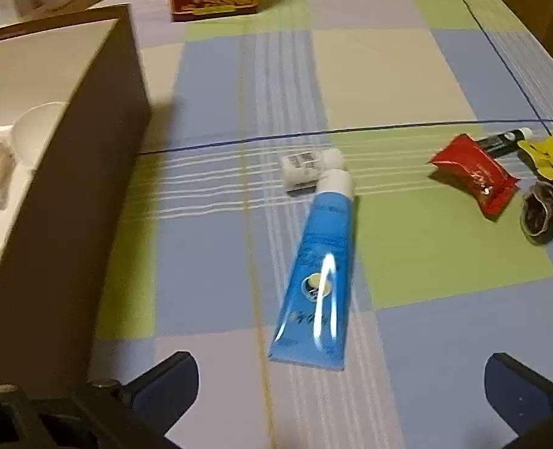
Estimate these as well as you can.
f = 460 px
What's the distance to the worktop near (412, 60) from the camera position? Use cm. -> About 46.7 centimetres
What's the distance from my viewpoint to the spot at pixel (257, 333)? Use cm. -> About 28.9 centimetres
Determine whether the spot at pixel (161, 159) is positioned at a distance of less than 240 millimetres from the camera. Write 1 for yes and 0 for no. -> 0
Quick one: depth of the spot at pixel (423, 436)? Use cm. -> About 24.1 centimetres
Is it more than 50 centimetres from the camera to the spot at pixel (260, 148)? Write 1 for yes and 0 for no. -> 0
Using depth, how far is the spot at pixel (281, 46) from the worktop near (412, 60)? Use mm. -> About 146 millimetres
